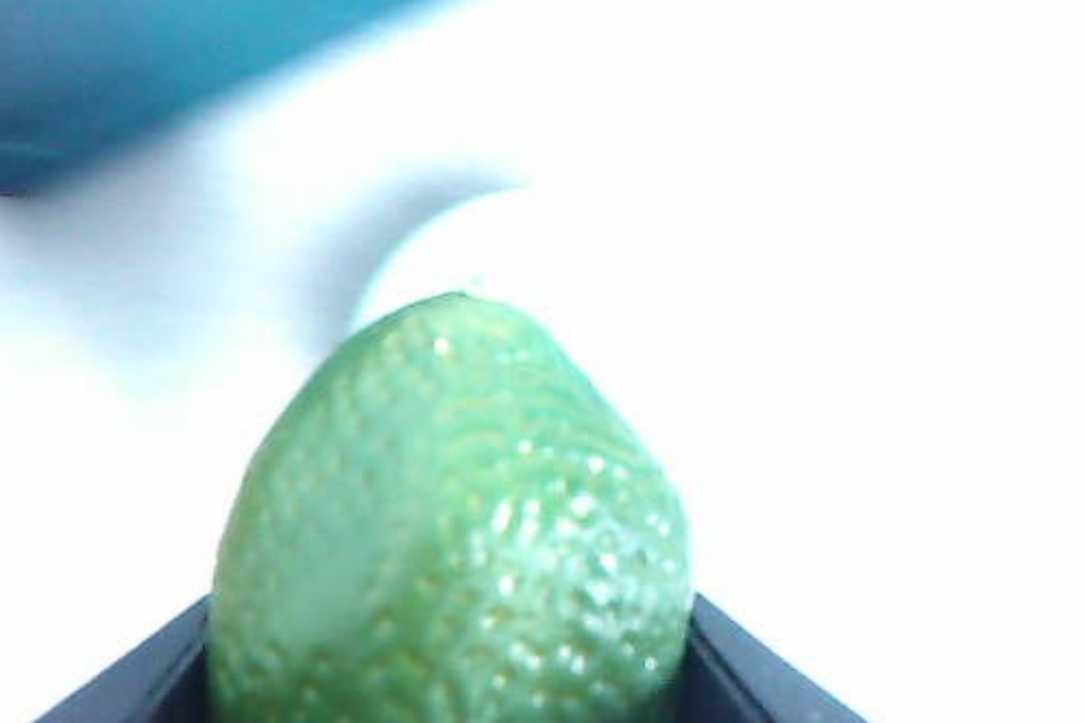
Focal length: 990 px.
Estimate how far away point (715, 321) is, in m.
0.360
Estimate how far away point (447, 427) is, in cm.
9.2
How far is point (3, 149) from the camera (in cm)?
27.9
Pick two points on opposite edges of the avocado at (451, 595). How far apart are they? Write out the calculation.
Actual size: about 4.9 cm
Opposite edges: (210, 595), (691, 595)
Apparent size = 691 - 210 = 481 px
